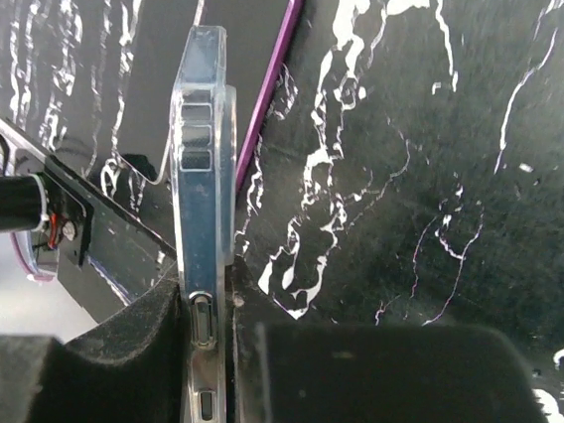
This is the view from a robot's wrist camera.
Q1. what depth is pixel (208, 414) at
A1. 11.5 cm.

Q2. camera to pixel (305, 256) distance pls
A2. 24.8 cm.

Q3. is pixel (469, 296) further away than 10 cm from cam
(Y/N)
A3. Y.

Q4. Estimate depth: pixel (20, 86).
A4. 49.9 cm.

